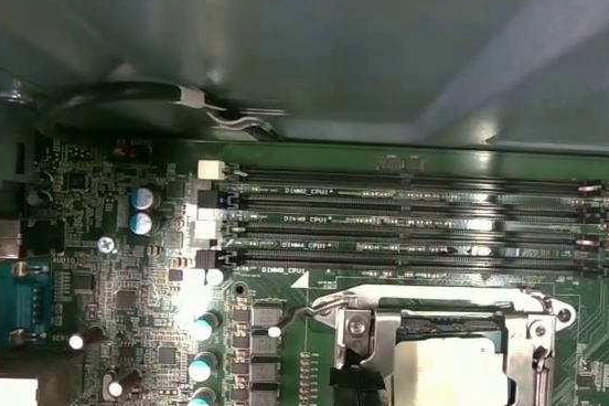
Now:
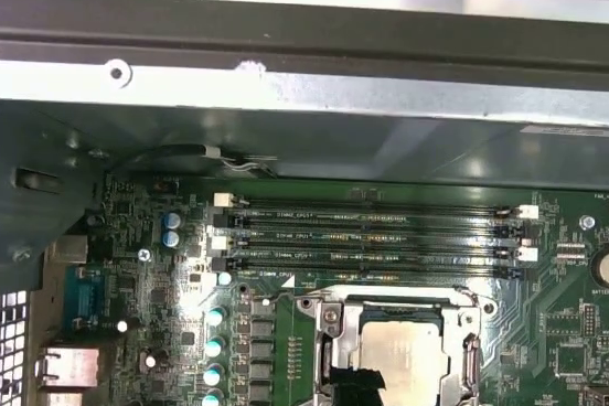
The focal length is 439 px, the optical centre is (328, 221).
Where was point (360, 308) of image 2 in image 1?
[397, 318]
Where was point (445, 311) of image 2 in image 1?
[509, 320]
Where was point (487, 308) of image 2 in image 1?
[561, 315]
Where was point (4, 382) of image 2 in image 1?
out of view
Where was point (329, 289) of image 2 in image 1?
[354, 291]
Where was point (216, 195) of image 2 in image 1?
[202, 164]
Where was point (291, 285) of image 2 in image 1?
[304, 285]
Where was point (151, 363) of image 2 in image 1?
[116, 391]
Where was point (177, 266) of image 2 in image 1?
[151, 259]
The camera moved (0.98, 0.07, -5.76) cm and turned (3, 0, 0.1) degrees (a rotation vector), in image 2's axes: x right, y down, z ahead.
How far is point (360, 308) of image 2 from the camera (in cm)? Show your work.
In image 1: (397, 318)
Lens distortion: small
Without the rotation = (397, 318) rotated by (-3, 0, -0.1) degrees = (398, 342)
Shift in x = 398 - 360 = 38 px
Pixels from centre = 398 - 328 = 70 px
Depth = (focal length * move right - pixels from centre * move ahead) / shift = (439 * 0.98 - 70 * (-5.76)) / 38 = (430.22 - (-403.2)) / 38 = 833.42 / 38 = 21.9 cm
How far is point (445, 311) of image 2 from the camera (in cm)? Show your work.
In image 1: (509, 320)
Lens distortion: small
Without the rotation = (509, 320) rotated by (-3, 0, -0.1) degrees = (512, 344)
Shift in x = 512 - 445 = 67 px
Pixels from centre = 512 - 328 = 184 px
Depth = (focal length * move right - pixels from centre * move ahead) / shift = (439 * 0.98 - 184 * (-5.76)) / 67 = (430.22 - (-1059.84)) / 67 = 1490.06 / 67 = 22.2 cm
